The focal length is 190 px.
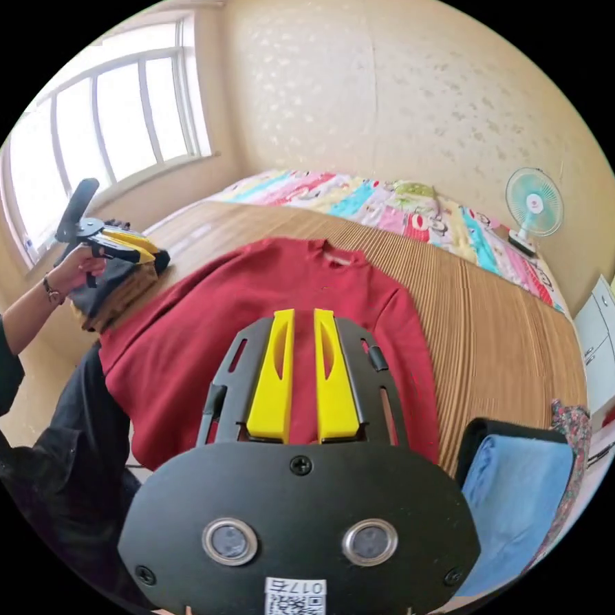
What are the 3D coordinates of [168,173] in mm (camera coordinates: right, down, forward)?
(-1178, -1172, 1151)

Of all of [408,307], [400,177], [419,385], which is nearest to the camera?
[419,385]

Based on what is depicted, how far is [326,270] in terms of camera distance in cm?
50.5

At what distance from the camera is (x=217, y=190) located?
1.574m

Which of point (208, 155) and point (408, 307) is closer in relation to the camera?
point (408, 307)

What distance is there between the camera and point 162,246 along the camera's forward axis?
712mm

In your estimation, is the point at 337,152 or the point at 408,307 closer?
the point at 408,307

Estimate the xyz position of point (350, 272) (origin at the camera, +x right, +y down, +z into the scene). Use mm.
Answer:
(113, -92, 495)

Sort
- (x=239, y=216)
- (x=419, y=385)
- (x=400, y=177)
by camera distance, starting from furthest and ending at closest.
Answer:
(x=400, y=177)
(x=239, y=216)
(x=419, y=385)

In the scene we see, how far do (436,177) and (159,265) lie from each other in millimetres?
1671

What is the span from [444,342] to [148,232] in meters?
1.462

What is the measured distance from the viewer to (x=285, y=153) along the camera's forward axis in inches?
55.47

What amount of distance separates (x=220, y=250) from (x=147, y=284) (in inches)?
11.19

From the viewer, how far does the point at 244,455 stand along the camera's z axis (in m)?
0.043

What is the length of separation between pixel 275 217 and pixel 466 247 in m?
0.851

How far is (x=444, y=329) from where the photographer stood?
38.5 cm

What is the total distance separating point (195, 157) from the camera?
4.259 feet

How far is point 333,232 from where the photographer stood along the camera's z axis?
681mm

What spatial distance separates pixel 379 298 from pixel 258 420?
42.7 cm

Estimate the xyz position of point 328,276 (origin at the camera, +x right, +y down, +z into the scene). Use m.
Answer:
(0.054, -0.079, 0.491)

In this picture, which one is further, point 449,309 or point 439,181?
point 439,181

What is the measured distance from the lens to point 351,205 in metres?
0.902

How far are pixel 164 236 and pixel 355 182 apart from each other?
49.45 inches
